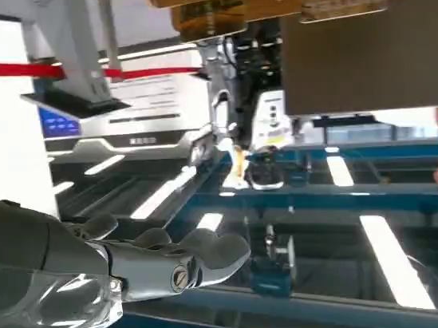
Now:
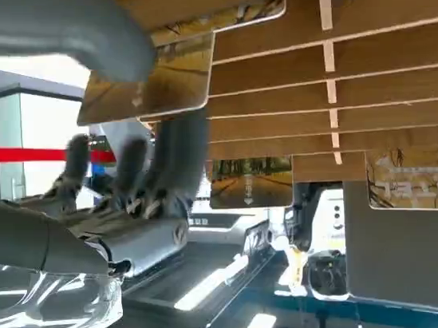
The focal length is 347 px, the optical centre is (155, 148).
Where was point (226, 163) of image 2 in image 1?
[191, 6]
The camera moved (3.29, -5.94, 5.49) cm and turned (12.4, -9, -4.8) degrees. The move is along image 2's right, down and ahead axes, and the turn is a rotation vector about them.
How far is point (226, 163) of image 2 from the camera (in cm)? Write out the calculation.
Same point in image 1: (191, 6)
Lens distortion: small
With the camera's turn undone = (191, 6) rotated by (-12.4, 9, 4.8) degrees = (252, 90)
Shift in y = 90 − 163 = -73 px
Pixels from centre = 90 − 148 = -58 px
Depth = (focal length × move down − pixels from centre × move ahead) ÷ shift = (347 × (-5.94) − (-58) × 5.49) ÷ (-73) = (-2061.18 − (-318.42)) ÷ (-73) = -1742.76 ÷ (-73) = 23.9 cm
